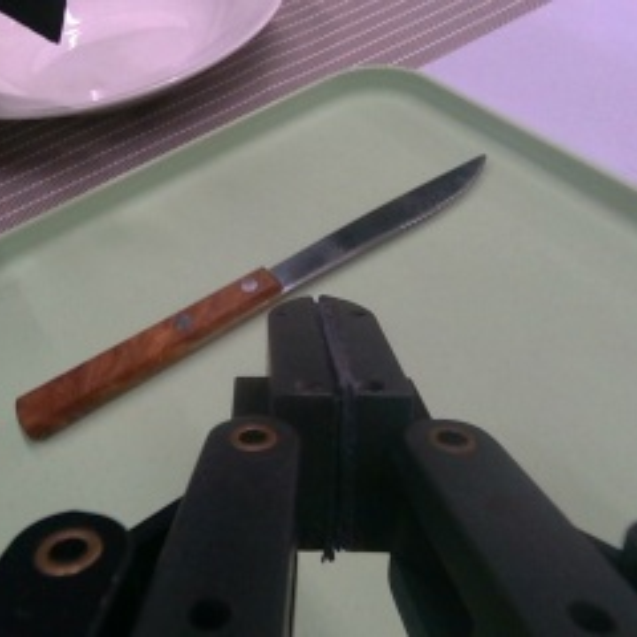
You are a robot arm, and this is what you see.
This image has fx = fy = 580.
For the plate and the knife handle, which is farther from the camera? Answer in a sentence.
Looking at the plate and the knife handle, the one further back is the plate.

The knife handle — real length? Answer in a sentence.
From one end to the other, the knife handle is roughly 9.6 cm.

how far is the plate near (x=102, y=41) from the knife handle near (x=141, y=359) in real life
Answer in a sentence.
The straight-line distance between the knife handle and the plate is 25.1 cm.

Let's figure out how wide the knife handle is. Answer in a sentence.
The knife handle measures 1.5 cm across.

